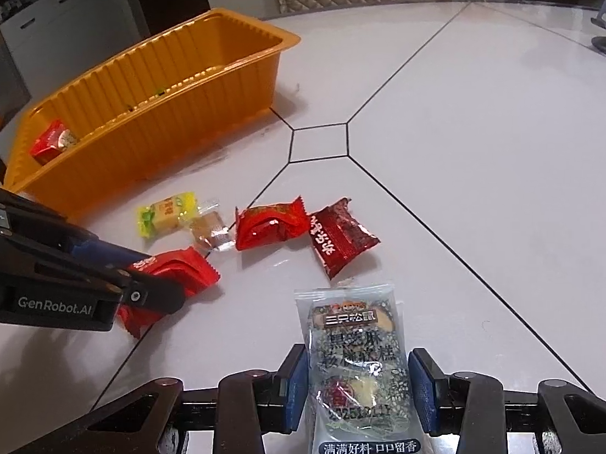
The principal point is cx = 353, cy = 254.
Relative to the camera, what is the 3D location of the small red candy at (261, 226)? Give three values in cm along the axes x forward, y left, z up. (23.8, 5.8, 1.8)
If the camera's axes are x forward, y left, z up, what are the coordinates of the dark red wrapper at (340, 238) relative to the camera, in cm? (22.9, 1.1, 1.1)
